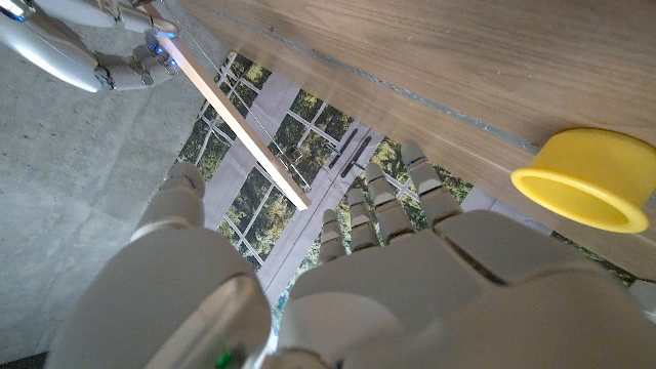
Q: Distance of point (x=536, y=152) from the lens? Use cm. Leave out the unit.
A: 25.2
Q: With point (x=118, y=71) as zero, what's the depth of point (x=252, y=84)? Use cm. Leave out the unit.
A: 56.9
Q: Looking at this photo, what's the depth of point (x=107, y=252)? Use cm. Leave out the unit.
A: 105.9
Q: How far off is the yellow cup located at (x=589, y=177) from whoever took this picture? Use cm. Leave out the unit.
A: 16.6
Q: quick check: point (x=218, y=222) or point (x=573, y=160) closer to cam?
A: point (x=573, y=160)
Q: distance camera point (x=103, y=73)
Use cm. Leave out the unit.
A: 27.1
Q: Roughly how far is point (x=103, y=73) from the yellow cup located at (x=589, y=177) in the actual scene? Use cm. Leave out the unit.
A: 48.2
